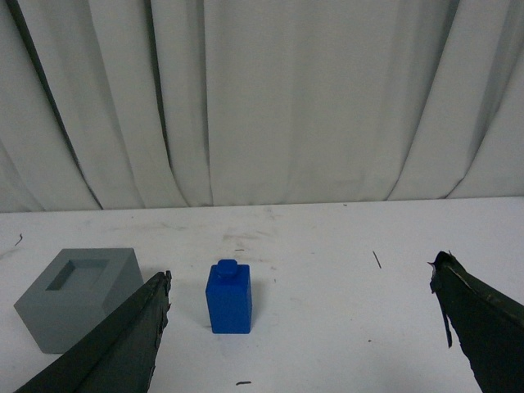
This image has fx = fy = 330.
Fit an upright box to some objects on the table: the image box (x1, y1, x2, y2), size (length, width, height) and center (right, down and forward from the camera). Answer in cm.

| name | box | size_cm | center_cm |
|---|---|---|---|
| blue plastic block | [206, 260, 252, 334] | [4.8, 3.5, 8.8] | [-3.7, 11.9, 37.4] |

